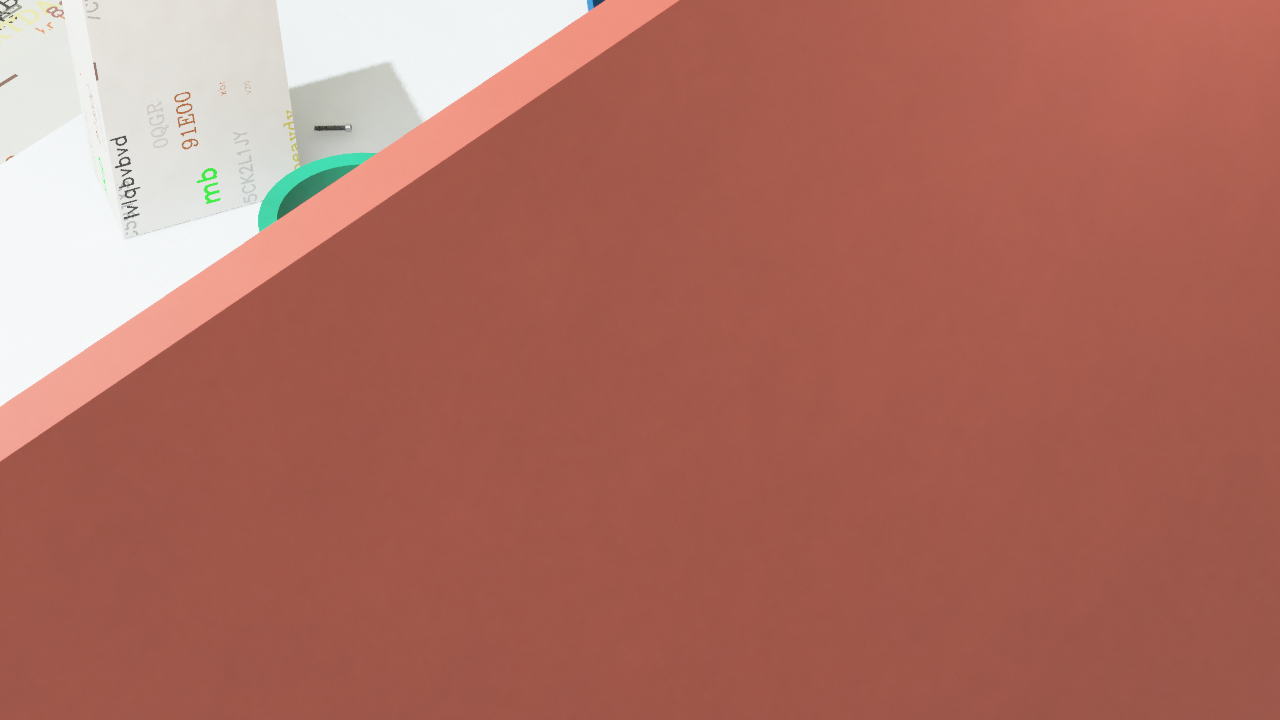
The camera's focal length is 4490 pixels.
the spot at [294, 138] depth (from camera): 2.3 m
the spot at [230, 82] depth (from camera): 2.3 m
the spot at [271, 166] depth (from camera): 2.3 m
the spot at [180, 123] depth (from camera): 2.3 m
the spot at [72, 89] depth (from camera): 3.6 m
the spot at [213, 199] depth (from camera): 2.3 m
